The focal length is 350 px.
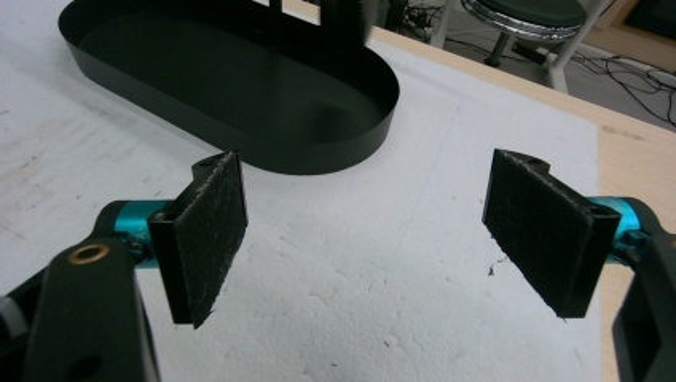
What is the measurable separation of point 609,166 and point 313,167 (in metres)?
0.28

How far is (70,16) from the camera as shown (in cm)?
29.2

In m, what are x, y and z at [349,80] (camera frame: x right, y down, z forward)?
(0.012, -0.102, 0.321)

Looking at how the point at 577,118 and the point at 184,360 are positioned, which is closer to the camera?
the point at 184,360

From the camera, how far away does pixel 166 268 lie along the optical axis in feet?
0.24

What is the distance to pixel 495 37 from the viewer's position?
1.96m

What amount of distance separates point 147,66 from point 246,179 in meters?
0.16

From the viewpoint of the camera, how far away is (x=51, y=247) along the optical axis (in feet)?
0.61

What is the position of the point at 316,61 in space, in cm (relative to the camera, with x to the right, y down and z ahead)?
(-2.0, -12.5, 33.3)

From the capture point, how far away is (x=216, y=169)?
0.306 feet

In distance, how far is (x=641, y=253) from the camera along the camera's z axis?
0.237 feet

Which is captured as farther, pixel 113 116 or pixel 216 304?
pixel 113 116

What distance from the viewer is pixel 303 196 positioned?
23.1cm

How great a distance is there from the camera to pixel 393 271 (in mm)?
204

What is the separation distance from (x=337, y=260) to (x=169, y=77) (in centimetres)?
21.9

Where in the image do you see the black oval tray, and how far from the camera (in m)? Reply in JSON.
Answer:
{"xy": [231, 96], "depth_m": 0.288}

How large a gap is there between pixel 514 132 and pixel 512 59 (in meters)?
1.81

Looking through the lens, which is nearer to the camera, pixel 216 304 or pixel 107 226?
pixel 107 226
